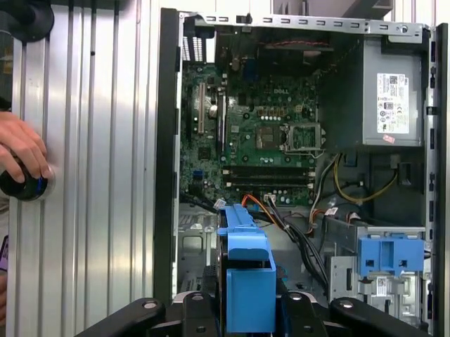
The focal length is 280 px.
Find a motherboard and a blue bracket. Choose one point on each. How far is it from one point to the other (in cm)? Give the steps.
Motherboard: pixel (252, 136), depth ~ 49.1 cm
Blue bracket: pixel (250, 286), depth ~ 11.7 cm
Offset in the image plane ~ 11.7 cm
Depth offset = 49.1 - 11.7 = 37.4 cm
Total distance = sqrt(offset in the image plane**2 + depth offset**2) = sqrt(11.7**2 + 37.4**2) = 39.2 cm
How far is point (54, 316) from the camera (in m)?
0.485
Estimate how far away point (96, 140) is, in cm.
49.7
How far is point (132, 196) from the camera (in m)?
0.498
